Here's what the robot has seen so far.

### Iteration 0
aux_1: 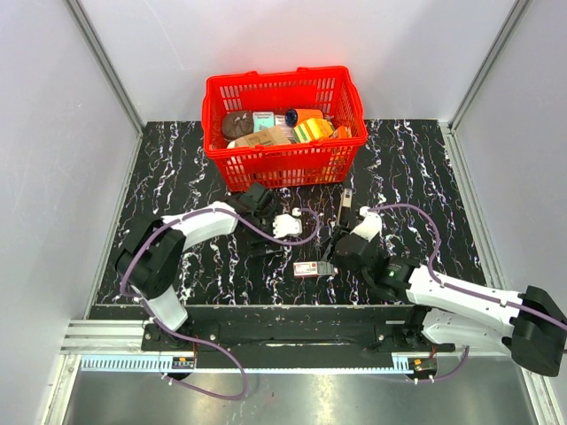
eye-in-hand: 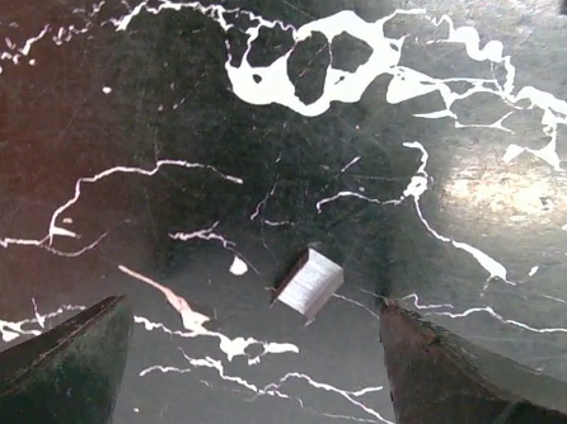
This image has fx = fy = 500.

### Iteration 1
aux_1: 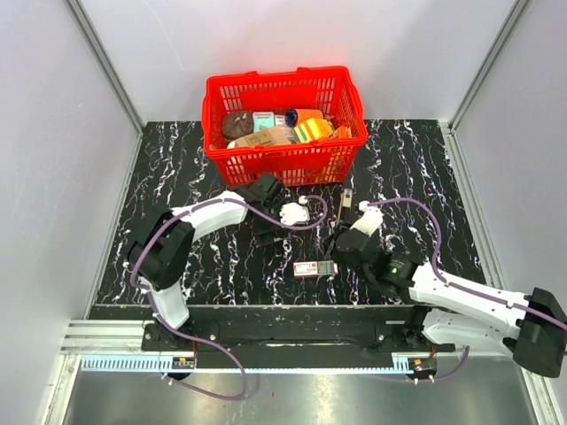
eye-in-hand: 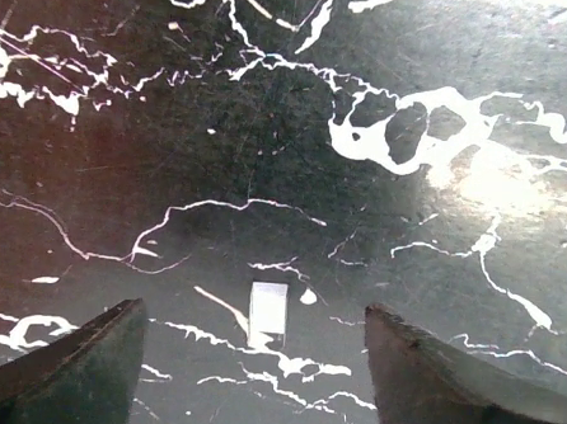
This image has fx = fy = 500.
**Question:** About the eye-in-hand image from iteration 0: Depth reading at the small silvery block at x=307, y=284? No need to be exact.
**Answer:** 15 cm.

